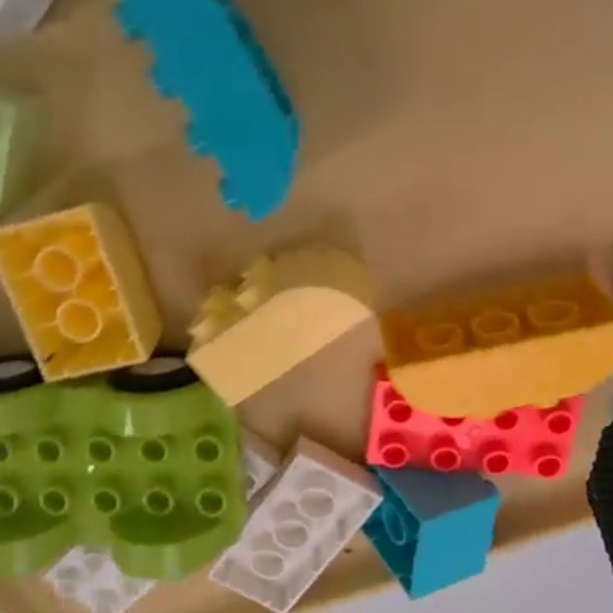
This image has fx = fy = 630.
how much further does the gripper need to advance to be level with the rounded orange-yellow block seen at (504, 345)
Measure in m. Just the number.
0.065
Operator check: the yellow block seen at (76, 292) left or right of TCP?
left
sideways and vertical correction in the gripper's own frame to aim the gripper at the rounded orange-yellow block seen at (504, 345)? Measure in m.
right 0.056, then down 0.026
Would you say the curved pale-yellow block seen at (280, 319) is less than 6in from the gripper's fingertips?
yep
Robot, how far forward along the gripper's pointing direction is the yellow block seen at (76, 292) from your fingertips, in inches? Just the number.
3.2
